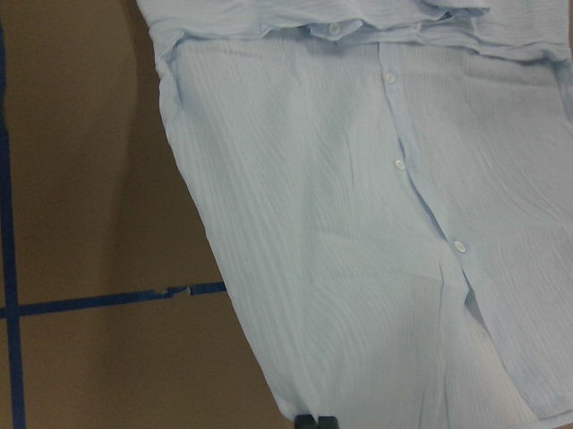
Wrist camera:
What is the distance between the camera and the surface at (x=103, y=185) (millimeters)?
393 millimeters
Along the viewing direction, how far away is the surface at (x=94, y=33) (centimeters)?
39.5 centimeters
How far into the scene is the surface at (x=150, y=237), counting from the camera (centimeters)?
40.1 centimeters
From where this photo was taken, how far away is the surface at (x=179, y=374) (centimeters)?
39.8 centimeters
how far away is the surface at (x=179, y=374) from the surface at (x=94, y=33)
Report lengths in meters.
0.336 meters
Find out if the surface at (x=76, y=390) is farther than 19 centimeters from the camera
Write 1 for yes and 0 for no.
1
